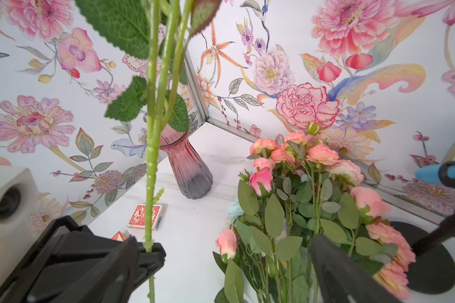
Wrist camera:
(1) camera to the empty pink vase located at (188, 168) distance pls
Give it in cm.
Solution: 45.0 cm
(2) Find the left/right offset of the empty pink vase located at (188, 168) relative to the tips of the gripper. Give it in cm.
Solution: 9.5 cm to the left
